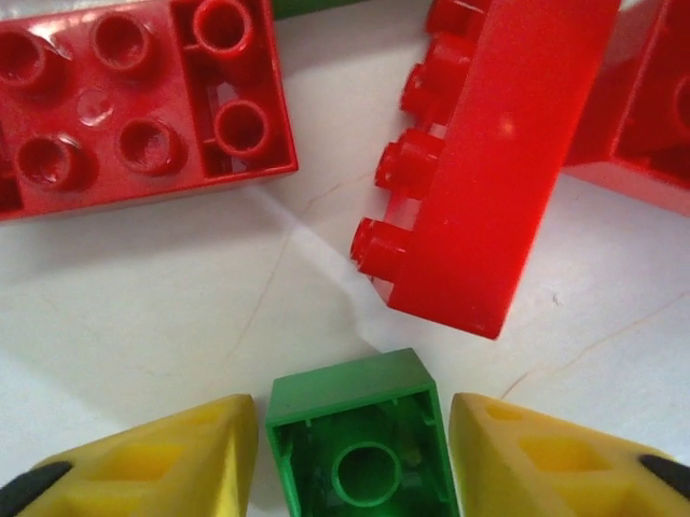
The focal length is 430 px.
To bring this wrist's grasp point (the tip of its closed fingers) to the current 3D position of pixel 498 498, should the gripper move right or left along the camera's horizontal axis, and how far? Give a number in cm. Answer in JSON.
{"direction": "right", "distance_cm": 2.2}

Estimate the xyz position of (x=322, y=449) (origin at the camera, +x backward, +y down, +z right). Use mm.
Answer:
(-85, 38, -5)

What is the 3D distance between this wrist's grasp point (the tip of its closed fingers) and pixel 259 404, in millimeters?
22

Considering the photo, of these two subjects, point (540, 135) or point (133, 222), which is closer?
point (540, 135)

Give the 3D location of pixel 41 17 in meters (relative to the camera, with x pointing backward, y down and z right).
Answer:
(-0.068, -0.039, -0.049)

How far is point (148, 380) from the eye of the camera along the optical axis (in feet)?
0.313

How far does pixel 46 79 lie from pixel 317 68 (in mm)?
49

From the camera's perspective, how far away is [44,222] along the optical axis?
3.52 inches

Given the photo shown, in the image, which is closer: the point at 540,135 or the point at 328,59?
the point at 540,135

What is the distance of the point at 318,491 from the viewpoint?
0.085 m

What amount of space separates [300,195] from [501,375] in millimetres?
64

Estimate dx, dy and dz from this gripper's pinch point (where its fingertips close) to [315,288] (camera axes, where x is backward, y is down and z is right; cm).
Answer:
(-0.2, -2.8, -0.8)

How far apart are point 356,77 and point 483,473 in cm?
8.1

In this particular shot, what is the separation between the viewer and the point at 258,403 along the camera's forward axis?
9.8 centimetres

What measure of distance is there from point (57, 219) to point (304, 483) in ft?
0.247

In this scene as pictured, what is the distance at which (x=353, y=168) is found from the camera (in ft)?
0.304

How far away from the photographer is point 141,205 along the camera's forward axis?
3.54 inches

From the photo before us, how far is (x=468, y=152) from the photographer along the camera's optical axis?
0.208 ft

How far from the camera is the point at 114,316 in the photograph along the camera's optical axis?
0.305ft

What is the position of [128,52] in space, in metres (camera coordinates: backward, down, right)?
(-0.069, -0.034, -0.036)

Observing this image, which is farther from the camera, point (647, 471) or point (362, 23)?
point (362, 23)

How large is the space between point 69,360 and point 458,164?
0.092 m

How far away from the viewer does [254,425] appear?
0.093 metres

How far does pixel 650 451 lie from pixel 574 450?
0.011 metres
